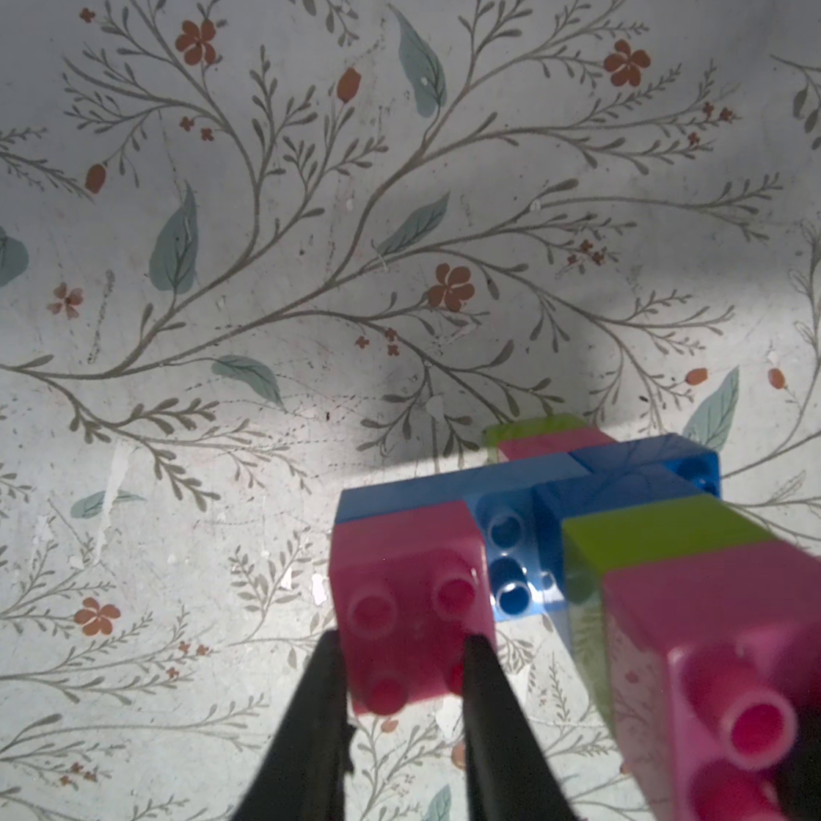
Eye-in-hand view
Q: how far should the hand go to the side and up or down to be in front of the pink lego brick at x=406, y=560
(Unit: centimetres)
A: 0.2 left and 1.6 up
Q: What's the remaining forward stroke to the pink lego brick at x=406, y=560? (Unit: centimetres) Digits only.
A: 0.9
